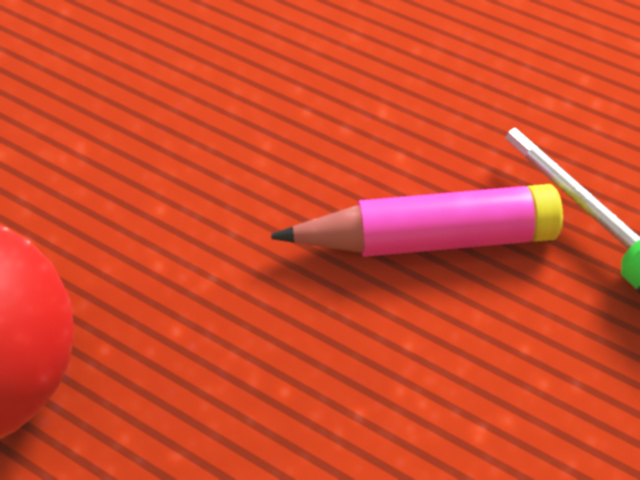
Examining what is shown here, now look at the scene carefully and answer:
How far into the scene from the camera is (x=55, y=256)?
0.901ft

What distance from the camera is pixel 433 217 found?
0.260 metres

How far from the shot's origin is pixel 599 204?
26.7cm

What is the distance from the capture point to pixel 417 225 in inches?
10.24

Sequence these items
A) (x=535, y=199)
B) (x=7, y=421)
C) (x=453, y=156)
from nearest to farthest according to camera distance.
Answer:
1. (x=7, y=421)
2. (x=535, y=199)
3. (x=453, y=156)

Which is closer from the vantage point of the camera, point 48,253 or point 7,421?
point 7,421

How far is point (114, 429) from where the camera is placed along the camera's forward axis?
0.243m

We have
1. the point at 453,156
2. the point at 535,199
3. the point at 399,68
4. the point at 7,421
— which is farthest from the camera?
the point at 399,68

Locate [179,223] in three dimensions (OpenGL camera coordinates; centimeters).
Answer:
(-4.7, 0.6, -28.1)

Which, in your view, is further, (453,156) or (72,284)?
(453,156)

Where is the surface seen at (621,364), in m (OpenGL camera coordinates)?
(0.090, -0.037, -0.252)

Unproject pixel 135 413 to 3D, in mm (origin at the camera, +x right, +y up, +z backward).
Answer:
(-54, -51, -246)

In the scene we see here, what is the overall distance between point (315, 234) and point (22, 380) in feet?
0.319

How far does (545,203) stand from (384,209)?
5.0 cm

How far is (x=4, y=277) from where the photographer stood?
0.692 ft

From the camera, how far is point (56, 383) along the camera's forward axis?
8.94 inches

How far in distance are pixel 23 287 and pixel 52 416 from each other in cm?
5.1

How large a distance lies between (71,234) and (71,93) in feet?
0.206

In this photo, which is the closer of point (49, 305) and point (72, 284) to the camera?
point (49, 305)

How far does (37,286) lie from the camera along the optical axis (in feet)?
0.714

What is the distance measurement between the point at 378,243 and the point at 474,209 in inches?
1.25

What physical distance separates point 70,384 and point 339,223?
0.095m

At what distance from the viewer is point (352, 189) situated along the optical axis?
0.943 feet
